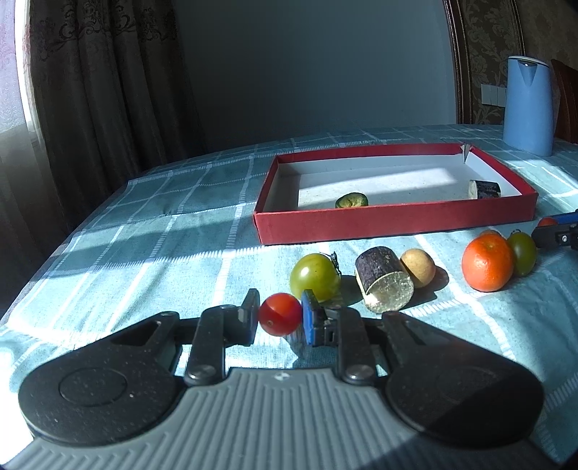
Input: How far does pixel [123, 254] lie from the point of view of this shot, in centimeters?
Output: 28.3 cm.
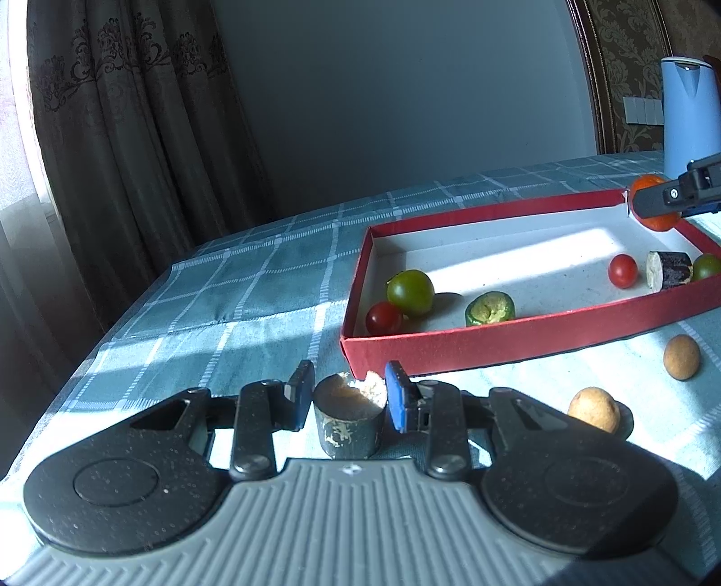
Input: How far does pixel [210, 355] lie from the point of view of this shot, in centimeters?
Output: 27.2 cm.
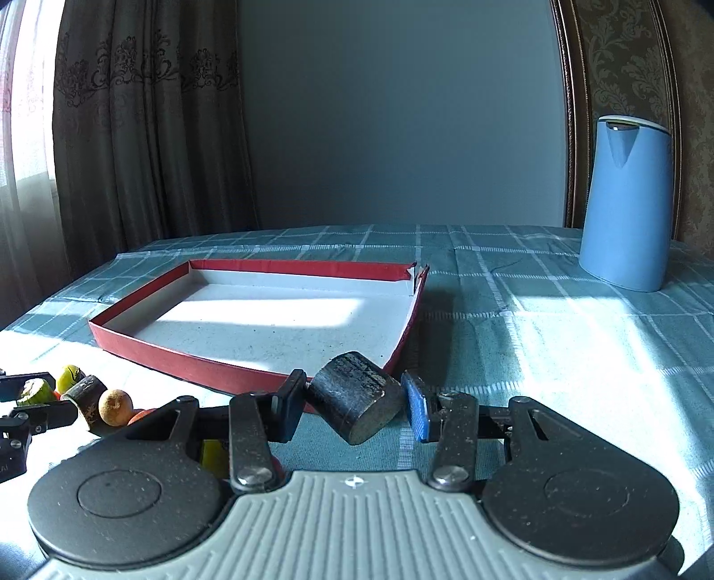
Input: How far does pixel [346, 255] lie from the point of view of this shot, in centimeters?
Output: 50.2 cm.
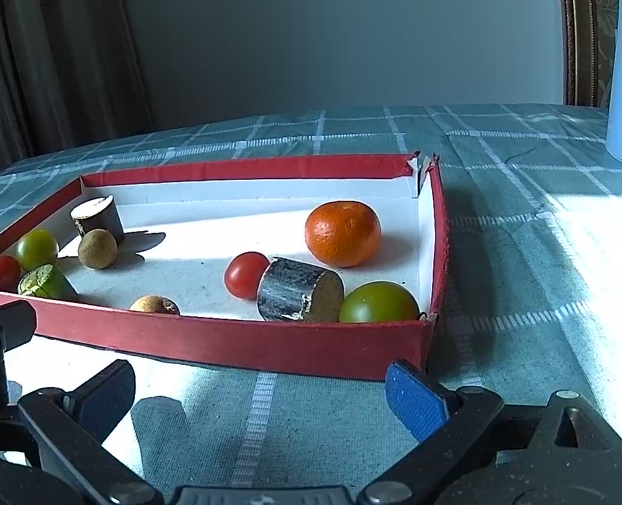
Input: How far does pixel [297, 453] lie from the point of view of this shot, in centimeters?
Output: 15.6 cm.
